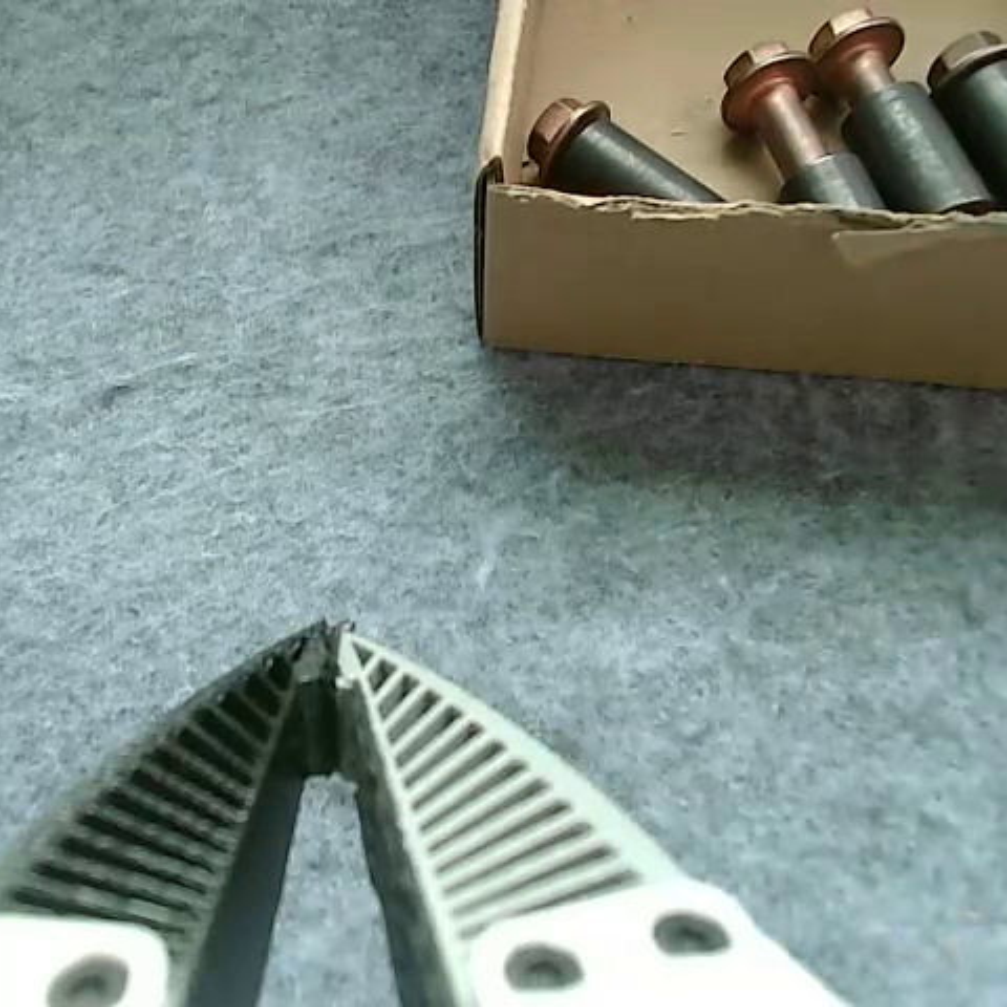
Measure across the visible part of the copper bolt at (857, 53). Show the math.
True size ≈ 1.9 cm
Edges: (819, 69), (903, 35)
Size in the image = √((903 - 819)² + (69 - 35)²) = 91 px
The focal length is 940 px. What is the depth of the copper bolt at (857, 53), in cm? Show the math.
Distance = focal length · true size / size in the image = 940 · 1.9 / 91 = 19.6 cm
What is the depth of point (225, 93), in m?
0.243
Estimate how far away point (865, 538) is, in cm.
17.5
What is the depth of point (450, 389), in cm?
19.8
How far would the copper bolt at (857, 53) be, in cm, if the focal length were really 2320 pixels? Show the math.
Distance = focal length · true size / size in the image = 2320 · 1.9 / 91 = 48.4 cm
